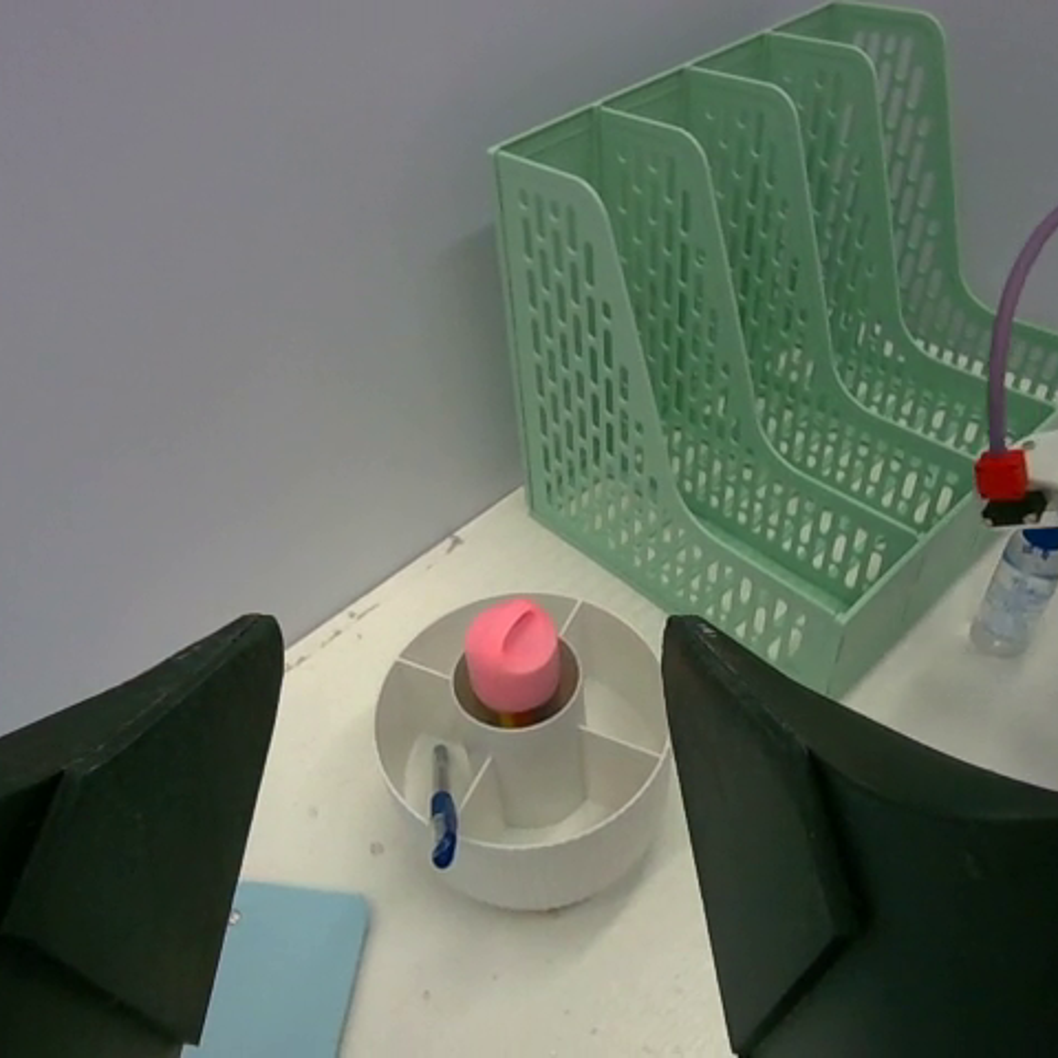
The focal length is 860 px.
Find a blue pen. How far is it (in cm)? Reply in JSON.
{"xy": [444, 810], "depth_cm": 36.5}
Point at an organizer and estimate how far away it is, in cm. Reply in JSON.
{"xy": [752, 430], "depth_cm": 53.6}
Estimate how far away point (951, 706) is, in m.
0.498
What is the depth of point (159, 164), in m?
0.387
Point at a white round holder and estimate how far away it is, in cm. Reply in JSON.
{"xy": [563, 794], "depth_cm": 42.9}
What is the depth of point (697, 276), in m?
0.506
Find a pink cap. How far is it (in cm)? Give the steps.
Position in the image: (512, 638)
Edge pixels: (512, 600), (512, 713)
Apparent span = 713 − 600 = 113 px
Physical span ≈ 4.9 cm
Depth = focal length × physical span / apparent span = 860 × 4.9 / 113 = 37.3 cm
